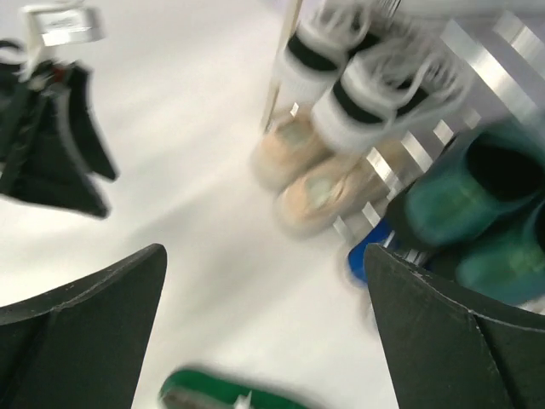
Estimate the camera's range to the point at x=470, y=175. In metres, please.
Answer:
0.296
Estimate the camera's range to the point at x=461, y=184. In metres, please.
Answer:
0.285
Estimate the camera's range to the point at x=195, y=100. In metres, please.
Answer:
0.618
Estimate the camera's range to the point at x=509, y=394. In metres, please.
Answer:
0.064
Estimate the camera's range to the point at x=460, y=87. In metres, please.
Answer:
0.407
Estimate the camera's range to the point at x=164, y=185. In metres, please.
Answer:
0.543
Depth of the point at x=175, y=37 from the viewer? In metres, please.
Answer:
0.667
